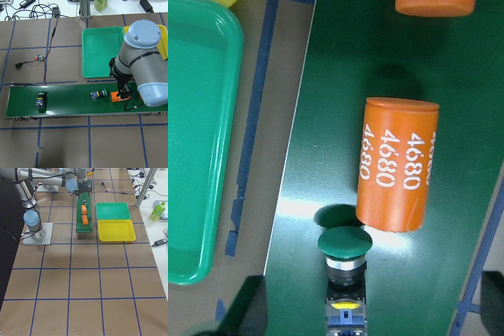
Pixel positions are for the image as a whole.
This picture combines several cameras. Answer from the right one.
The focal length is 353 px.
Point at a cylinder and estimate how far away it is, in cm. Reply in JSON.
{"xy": [396, 165], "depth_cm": 20.8}
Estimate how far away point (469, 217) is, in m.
0.252
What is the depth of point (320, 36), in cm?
23.2
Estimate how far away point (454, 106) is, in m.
0.237
